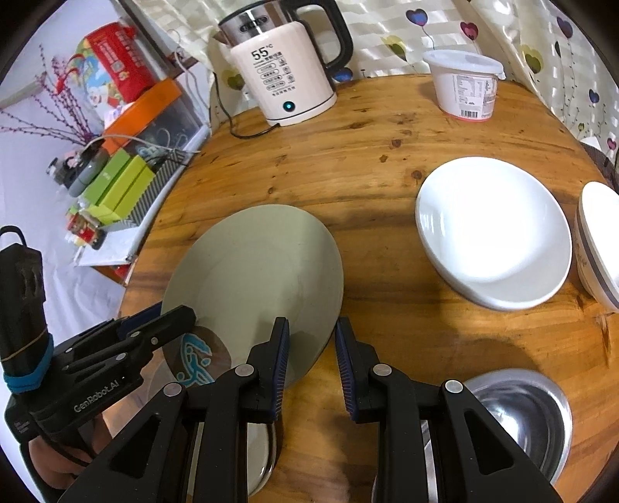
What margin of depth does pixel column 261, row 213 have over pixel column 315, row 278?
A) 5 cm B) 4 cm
B
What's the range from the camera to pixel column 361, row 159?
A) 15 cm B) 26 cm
B
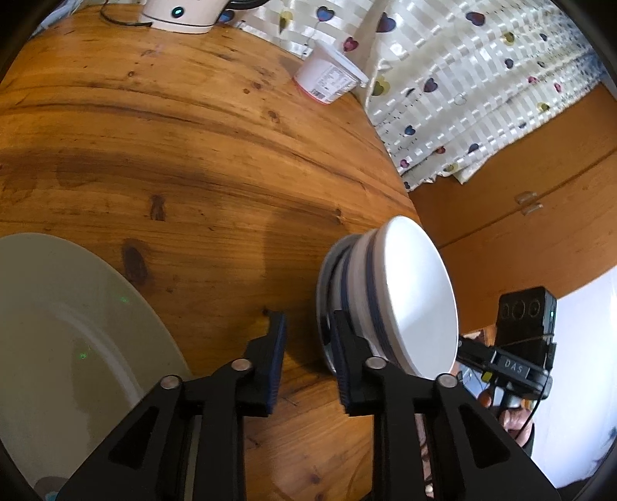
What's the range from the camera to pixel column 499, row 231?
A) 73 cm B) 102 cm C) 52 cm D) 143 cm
A
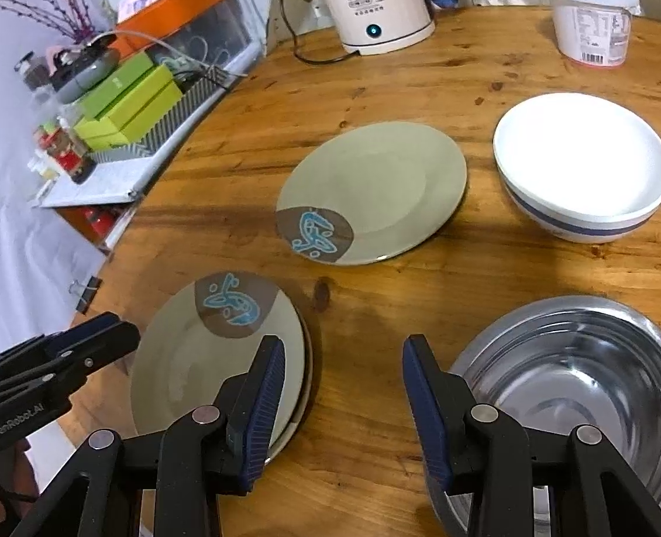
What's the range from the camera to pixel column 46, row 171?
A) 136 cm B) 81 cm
B
